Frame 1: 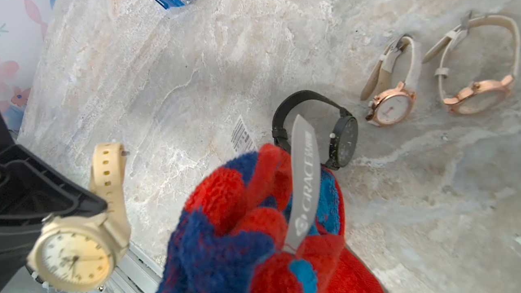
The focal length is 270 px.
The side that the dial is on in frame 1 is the left.
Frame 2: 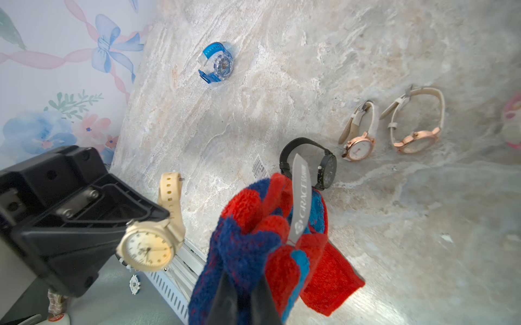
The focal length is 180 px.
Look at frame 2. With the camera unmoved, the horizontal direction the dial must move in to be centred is right.
